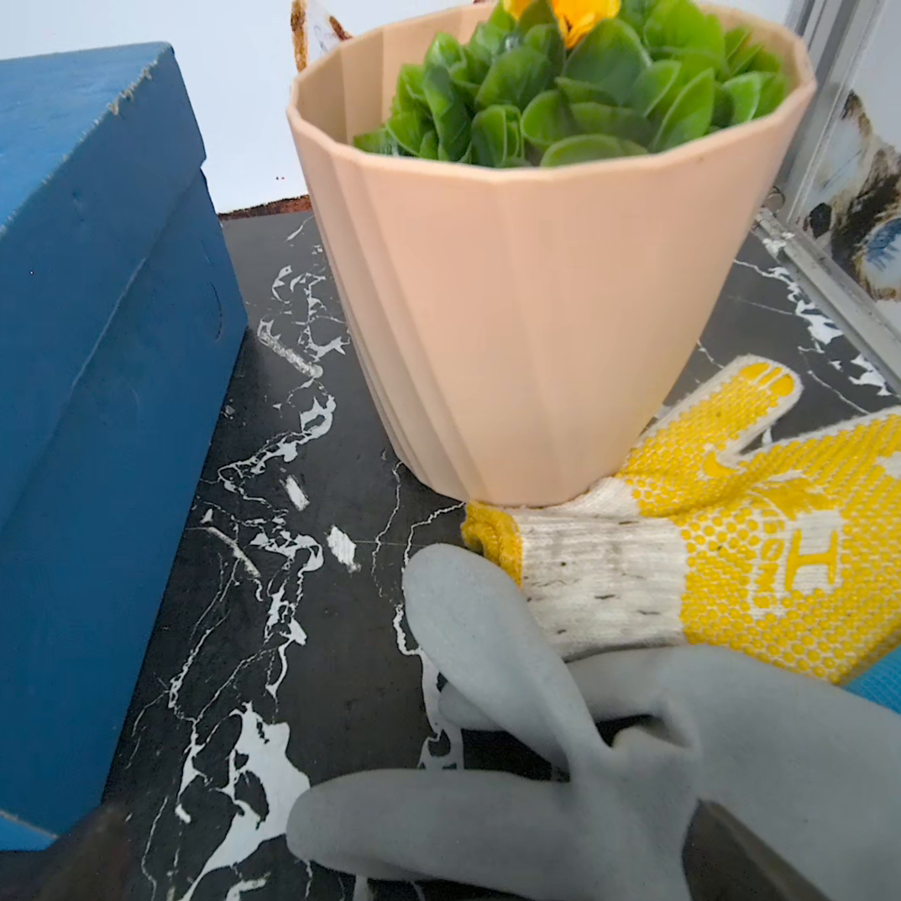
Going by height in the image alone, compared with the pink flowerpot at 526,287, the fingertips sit lower.
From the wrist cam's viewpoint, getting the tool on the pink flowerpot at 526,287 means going up.
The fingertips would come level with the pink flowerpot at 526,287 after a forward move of 7.8 cm.
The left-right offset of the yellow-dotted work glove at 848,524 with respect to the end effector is 13.9 cm right.
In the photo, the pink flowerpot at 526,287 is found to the right of the gripper.
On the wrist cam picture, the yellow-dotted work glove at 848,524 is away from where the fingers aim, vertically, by 0.4 cm up.
